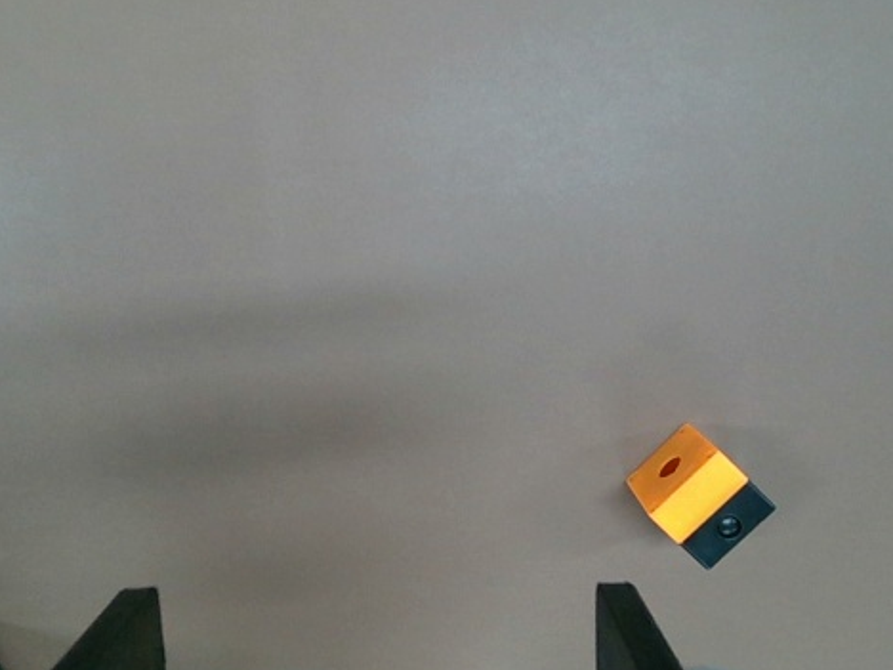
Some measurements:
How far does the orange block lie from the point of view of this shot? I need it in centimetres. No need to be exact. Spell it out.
fifty-five centimetres
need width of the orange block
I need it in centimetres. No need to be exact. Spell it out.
seven centimetres
